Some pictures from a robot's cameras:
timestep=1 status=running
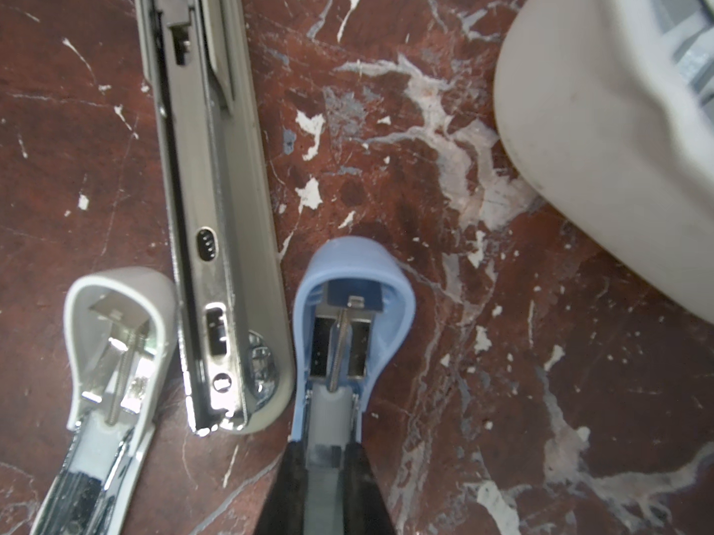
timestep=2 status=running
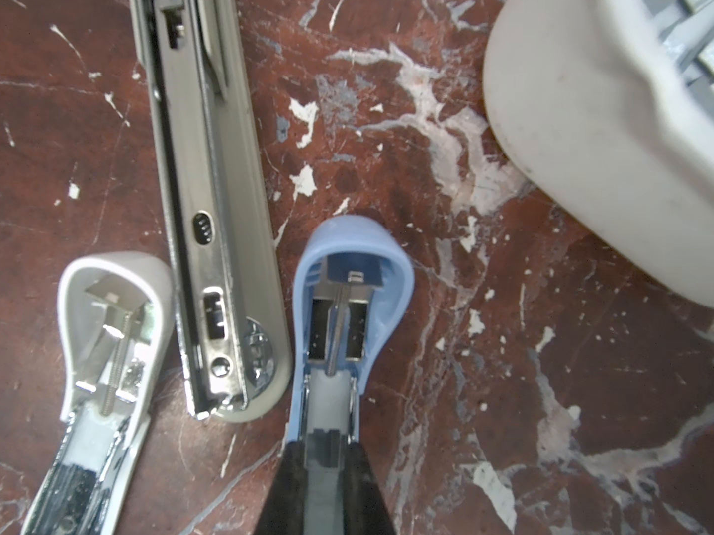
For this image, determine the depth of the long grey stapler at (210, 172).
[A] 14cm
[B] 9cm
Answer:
B
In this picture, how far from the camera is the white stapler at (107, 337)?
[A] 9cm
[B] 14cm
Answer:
A
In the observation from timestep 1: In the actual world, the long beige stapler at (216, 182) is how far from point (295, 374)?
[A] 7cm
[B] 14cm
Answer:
A
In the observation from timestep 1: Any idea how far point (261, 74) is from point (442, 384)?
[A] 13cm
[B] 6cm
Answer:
A
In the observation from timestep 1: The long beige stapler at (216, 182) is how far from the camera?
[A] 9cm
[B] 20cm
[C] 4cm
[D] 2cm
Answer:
A
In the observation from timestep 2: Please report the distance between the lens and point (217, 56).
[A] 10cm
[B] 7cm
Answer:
A
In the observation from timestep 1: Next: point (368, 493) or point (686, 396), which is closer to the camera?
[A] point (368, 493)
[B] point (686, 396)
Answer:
A
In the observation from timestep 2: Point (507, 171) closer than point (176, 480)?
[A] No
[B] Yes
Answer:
A
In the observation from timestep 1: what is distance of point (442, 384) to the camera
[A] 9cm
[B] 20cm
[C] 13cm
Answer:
C
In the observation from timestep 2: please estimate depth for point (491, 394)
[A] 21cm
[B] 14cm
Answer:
B
